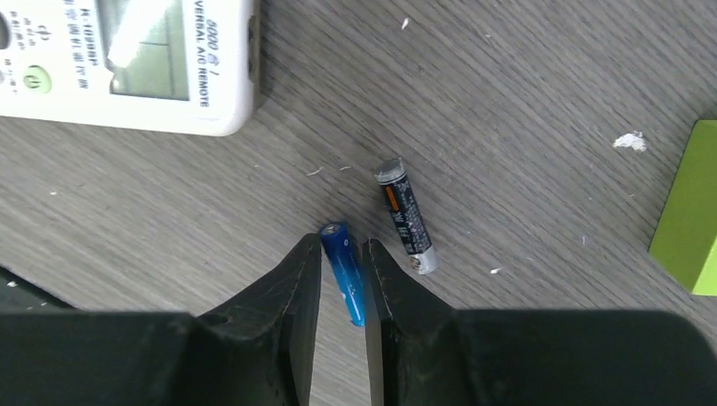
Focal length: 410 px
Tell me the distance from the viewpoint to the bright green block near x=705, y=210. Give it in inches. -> About 5 inches
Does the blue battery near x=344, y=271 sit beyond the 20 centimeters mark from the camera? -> No
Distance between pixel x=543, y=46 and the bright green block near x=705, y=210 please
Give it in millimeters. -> About 70 millimeters
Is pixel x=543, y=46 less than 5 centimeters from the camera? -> No
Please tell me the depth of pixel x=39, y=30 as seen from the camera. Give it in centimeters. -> About 11 centimeters
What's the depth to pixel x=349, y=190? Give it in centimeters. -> About 15 centimeters
